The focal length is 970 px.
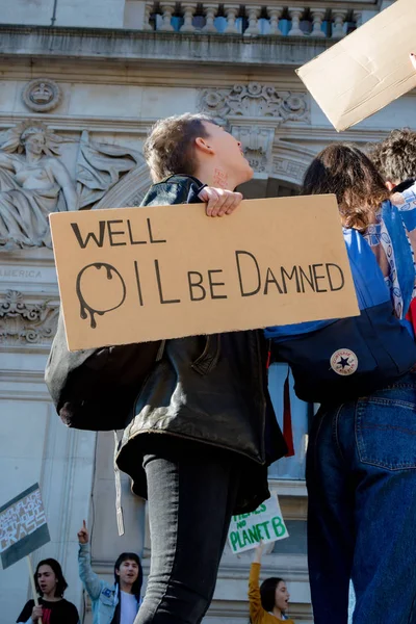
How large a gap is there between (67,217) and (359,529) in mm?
1203

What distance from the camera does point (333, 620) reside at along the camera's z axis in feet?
9.54

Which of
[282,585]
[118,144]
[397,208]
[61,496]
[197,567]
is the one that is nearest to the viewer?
[197,567]

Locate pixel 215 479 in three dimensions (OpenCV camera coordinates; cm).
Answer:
(2, 46, 270)

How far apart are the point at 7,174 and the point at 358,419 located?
736 centimetres

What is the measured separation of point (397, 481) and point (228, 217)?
89 cm

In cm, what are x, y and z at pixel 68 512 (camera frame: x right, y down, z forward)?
(-117, 168, 816)

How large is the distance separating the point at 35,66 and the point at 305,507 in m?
5.20

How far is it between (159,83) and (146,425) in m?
7.84

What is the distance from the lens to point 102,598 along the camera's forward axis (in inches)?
256

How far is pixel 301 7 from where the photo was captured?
10.7m

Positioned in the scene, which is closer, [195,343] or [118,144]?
[195,343]

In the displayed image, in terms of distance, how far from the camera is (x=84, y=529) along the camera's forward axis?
6.81 m

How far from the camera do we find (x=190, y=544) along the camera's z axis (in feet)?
8.52

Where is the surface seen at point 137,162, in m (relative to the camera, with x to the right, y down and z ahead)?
(-0.70, -1.48, 9.69)

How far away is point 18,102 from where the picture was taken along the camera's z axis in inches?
391

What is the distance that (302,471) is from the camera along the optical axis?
9.24m

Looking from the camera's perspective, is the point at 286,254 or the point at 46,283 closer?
the point at 286,254

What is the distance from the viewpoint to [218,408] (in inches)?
107

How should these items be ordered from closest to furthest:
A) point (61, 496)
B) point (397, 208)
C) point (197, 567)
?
point (197, 567) → point (397, 208) → point (61, 496)

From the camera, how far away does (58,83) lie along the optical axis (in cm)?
1006

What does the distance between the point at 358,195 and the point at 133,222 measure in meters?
0.78

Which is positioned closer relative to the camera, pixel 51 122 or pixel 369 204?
pixel 369 204
